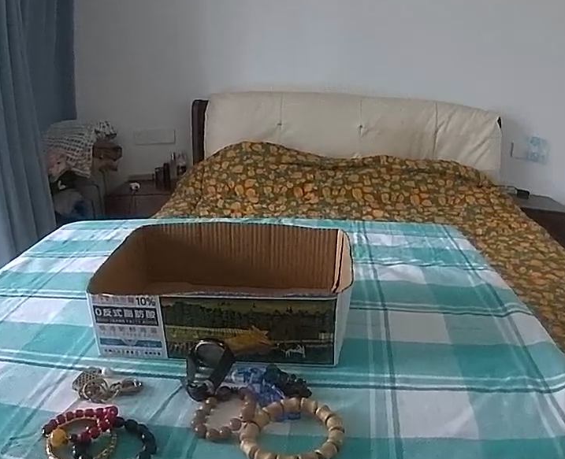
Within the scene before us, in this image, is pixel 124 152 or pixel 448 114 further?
pixel 124 152

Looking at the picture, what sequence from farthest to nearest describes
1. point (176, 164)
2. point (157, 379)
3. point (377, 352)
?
point (176, 164)
point (377, 352)
point (157, 379)

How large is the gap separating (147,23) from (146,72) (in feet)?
1.008

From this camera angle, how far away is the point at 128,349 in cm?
51.1

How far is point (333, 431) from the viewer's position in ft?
1.259

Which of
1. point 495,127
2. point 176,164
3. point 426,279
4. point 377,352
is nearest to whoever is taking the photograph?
point 377,352

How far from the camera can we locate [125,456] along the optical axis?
0.363m

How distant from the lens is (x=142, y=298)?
0.489 m

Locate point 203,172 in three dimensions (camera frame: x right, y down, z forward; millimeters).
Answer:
(-403, -304, 2482)

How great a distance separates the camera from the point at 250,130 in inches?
103.26

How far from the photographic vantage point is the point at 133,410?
0.423m

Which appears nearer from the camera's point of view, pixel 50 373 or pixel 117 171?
pixel 50 373

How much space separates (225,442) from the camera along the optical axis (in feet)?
1.262

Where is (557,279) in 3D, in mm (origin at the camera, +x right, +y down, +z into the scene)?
(935, 131, 1456)

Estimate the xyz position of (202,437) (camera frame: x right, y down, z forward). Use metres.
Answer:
(-0.070, 0.179, 0.389)

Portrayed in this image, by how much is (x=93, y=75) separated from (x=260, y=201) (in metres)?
1.439

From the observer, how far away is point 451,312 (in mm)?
617

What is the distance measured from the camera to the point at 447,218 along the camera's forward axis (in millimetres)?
2098

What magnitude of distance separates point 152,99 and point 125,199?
24.52 inches

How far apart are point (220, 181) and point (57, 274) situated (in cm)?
165.6

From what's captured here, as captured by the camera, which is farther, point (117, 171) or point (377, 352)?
point (117, 171)

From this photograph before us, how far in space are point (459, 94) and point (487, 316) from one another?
2365 millimetres

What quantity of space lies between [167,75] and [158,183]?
0.660 m
